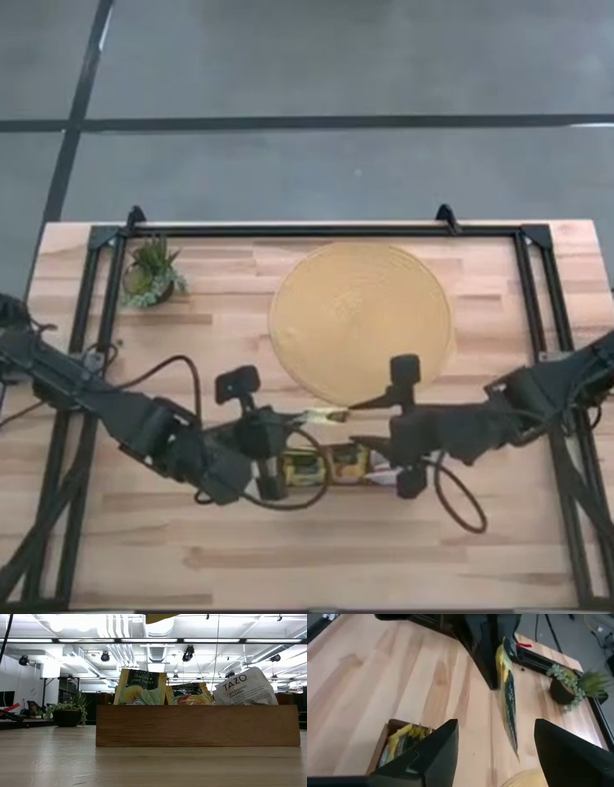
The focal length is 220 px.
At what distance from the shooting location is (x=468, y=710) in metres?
0.45

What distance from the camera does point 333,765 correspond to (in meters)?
0.31

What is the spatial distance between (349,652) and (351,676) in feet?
0.20

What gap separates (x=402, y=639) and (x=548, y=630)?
298.5cm

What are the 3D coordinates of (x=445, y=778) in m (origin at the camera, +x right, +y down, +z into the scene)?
(-0.005, 0.029, 0.081)

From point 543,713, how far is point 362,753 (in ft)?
1.34

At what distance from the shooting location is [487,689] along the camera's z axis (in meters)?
0.52

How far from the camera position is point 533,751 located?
446 millimetres

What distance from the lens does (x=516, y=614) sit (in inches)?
6.55

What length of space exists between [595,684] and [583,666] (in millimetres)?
2562

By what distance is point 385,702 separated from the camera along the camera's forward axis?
0.40 metres

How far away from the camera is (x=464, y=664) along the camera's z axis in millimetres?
541

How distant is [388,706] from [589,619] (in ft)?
16.22

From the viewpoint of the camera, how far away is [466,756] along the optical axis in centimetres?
38.5

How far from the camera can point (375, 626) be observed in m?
0.51

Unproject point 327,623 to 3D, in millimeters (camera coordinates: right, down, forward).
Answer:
(-271, -158, 461)

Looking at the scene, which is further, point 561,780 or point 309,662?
point 309,662

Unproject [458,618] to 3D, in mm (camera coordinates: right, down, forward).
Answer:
(-2, -66, 173)

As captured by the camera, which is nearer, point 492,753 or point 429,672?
point 492,753

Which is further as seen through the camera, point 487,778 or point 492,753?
point 492,753

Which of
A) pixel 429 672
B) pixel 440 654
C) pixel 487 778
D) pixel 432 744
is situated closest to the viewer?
pixel 432 744

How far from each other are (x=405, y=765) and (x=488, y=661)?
0.12 metres

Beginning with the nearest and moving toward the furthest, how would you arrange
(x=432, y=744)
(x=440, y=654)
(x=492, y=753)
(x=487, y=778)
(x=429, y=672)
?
(x=432, y=744) < (x=487, y=778) < (x=492, y=753) < (x=429, y=672) < (x=440, y=654)
